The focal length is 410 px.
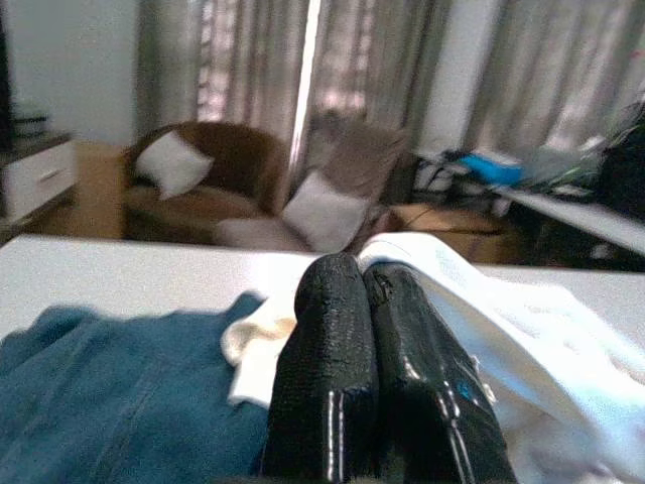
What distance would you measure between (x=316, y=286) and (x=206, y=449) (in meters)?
0.246

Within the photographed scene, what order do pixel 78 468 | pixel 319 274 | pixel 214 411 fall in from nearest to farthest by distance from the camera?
pixel 319 274 < pixel 78 468 < pixel 214 411

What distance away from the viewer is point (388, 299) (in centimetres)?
7.7

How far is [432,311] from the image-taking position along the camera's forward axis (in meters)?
0.076

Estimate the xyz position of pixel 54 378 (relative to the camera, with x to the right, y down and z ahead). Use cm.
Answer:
(-18.0, 8.8, 27.1)

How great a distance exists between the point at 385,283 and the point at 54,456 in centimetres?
25.1

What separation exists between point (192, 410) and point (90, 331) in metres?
0.102

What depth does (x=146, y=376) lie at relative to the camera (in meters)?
0.324

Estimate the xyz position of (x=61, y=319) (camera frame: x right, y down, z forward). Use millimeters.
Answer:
(-220, 61, 340)

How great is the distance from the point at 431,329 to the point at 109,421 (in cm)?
28.0

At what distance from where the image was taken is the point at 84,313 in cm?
34.8

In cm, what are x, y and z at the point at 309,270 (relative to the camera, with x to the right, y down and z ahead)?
(-0.3, 0.5, 8.9)

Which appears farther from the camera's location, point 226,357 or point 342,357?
point 226,357

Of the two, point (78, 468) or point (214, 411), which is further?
point (214, 411)

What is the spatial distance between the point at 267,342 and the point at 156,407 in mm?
98

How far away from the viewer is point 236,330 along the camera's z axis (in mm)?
367

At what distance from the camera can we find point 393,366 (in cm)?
6.2

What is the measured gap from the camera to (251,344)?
0.349 m

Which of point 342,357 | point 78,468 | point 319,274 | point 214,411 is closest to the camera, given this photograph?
point 342,357

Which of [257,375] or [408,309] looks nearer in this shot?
[408,309]

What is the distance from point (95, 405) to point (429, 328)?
11.34 inches

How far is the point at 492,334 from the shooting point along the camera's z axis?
0.327ft

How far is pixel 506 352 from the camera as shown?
10.1 cm
